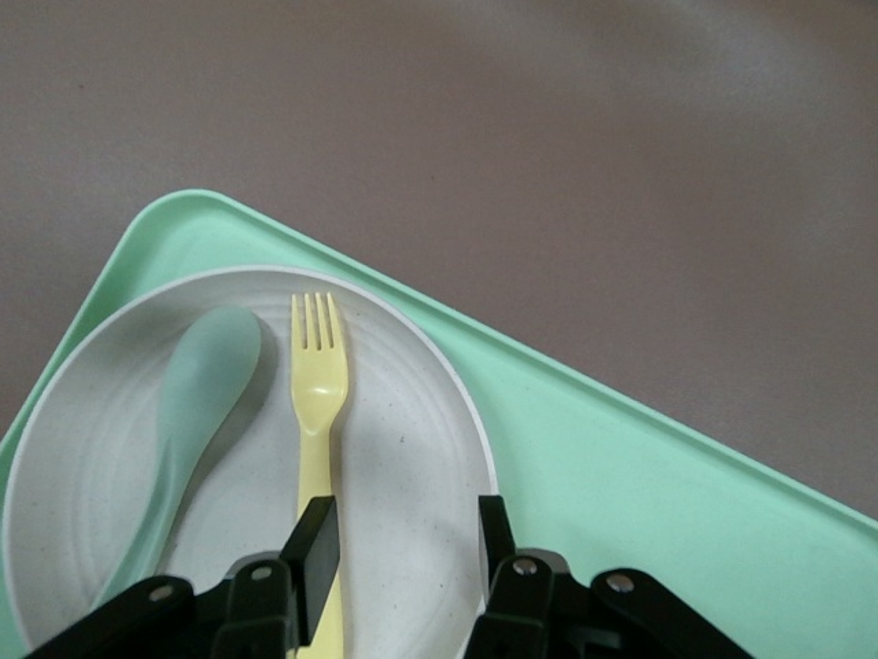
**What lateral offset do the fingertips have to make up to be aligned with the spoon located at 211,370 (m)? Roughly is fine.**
left: 0.08m

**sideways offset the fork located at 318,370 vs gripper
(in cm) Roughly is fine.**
left: 4cm

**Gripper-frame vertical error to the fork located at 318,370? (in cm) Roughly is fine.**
up: 4cm

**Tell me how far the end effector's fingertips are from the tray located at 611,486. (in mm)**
99mm

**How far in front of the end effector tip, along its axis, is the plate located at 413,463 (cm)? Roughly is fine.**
5cm

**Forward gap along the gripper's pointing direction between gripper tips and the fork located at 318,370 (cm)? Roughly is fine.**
5cm

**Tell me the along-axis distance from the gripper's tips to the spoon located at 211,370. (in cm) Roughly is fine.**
5cm

